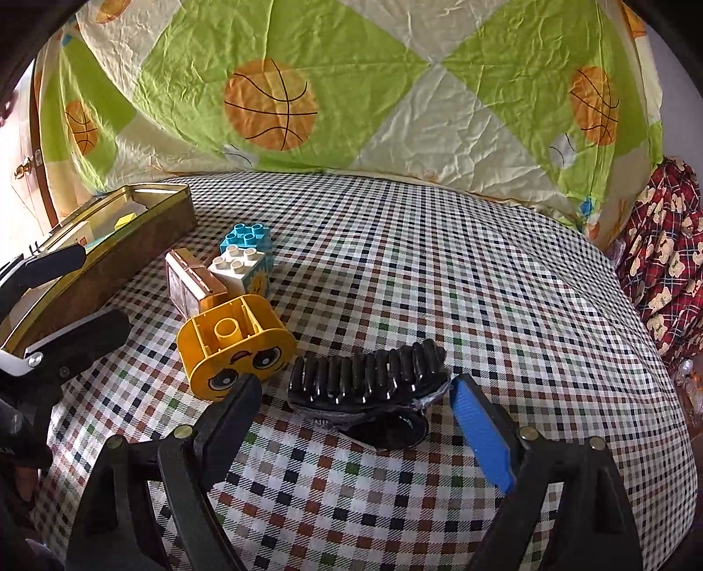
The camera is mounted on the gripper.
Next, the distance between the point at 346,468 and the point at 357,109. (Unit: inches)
16.3

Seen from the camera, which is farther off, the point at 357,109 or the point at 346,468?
point at 357,109

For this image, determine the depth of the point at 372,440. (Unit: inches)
4.7

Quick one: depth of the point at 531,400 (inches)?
5.7

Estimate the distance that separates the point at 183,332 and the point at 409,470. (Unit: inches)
5.3

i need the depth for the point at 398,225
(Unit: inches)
11.8

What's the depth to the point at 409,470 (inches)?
4.5

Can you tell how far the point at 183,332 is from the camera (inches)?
4.7

